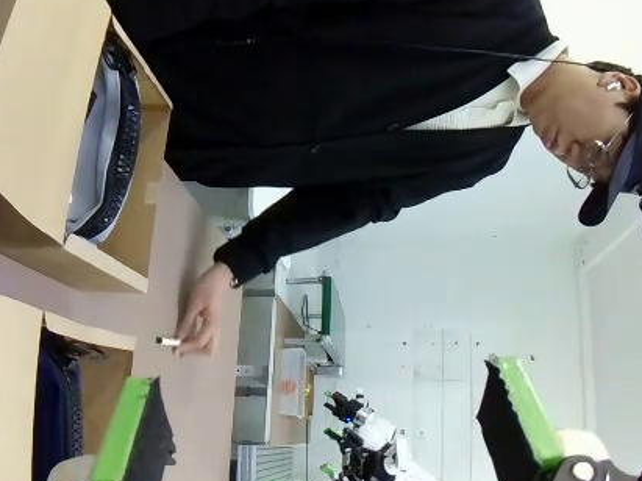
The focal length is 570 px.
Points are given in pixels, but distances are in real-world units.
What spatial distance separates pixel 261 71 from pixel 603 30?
8.432 feet

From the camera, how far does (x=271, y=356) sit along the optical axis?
7.040ft

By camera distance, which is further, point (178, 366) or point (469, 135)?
point (178, 366)

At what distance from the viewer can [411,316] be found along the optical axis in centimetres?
384.8

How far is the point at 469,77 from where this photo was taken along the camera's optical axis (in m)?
0.698

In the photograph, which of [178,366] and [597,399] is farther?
[597,399]

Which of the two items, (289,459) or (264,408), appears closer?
(264,408)

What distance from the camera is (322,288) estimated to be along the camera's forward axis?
2379 millimetres

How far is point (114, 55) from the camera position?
54.4 centimetres

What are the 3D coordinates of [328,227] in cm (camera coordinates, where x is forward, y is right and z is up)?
(92.1, 1.3, 2.2)

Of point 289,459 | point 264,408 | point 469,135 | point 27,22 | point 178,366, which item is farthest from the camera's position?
point 289,459

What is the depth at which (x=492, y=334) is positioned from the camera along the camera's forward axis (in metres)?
3.682

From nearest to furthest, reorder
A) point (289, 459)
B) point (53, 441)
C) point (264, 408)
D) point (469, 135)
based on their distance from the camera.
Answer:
point (53, 441)
point (469, 135)
point (264, 408)
point (289, 459)

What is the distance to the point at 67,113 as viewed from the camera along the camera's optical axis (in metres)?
0.437

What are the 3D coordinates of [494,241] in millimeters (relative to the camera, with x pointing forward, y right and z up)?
(3944, 1245, -7)

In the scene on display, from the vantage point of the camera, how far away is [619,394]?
2.920 m

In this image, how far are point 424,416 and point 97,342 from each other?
11.065ft

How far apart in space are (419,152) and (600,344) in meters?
3.103

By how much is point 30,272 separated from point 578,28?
2906 mm

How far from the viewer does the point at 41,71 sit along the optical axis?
0.365 m

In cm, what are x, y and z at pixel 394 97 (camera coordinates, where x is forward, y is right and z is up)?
(71.5, 9.6, 18.5)

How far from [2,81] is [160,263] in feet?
1.823

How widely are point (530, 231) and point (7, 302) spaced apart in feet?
12.929
